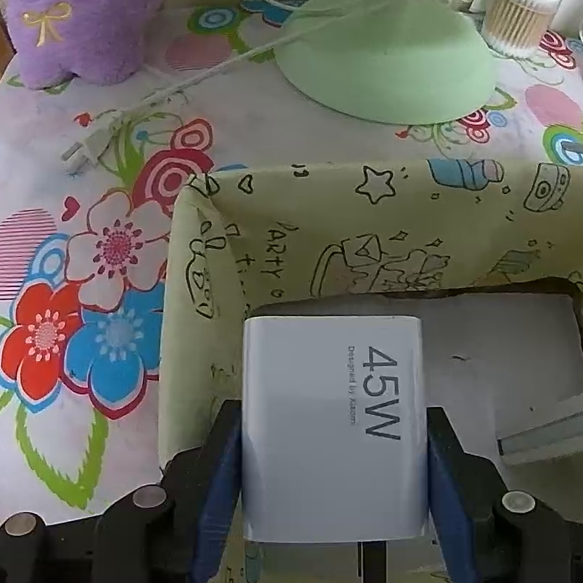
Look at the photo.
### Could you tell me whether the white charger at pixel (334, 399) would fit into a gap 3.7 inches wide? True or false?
true

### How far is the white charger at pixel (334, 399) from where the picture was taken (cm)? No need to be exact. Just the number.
10

